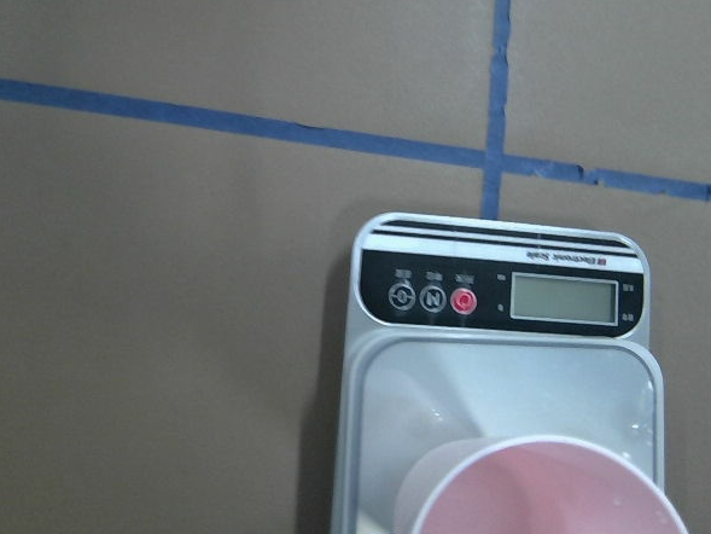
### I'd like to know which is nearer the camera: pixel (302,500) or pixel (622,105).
Pixel (302,500).

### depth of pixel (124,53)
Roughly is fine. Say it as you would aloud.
Twenty-seven centimetres.

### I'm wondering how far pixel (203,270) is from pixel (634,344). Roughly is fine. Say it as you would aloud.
Twenty centimetres.

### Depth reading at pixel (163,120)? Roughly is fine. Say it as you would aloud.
Twenty-seven centimetres.

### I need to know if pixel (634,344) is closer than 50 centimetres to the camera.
Yes.

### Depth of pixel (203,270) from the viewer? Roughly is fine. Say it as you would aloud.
Twenty-seven centimetres.

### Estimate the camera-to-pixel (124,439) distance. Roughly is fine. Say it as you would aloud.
Twenty-five centimetres.

